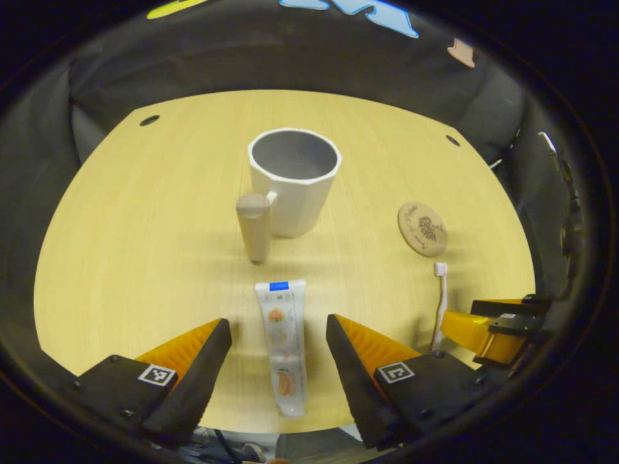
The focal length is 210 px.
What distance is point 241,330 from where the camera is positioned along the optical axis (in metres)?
0.17

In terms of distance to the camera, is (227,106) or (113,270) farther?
(227,106)

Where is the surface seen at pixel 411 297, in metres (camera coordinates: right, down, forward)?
(0.127, 0.088, 0.217)

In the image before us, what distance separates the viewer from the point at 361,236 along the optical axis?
0.25m

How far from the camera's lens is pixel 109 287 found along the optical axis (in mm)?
153

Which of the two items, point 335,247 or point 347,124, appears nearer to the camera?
point 335,247

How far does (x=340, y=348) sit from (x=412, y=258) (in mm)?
185

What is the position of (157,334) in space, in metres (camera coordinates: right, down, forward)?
(-0.156, 0.126, 0.145)

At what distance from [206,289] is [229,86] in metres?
0.61

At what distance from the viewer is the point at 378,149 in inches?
13.80

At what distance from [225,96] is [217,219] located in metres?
0.46

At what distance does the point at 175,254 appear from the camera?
19.5 cm

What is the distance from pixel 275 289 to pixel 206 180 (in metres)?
0.20

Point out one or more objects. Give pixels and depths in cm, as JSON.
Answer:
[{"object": "white toothpaste tube", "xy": [282, 345], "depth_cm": 16.6}, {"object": "toothbrush", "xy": [440, 303], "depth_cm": 21.7}, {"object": "white cup", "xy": [295, 181], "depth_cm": 14.1}]

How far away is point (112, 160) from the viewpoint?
10.12 inches

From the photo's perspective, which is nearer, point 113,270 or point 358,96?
point 113,270

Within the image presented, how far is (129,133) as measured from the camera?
306 mm

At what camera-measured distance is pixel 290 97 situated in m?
0.43
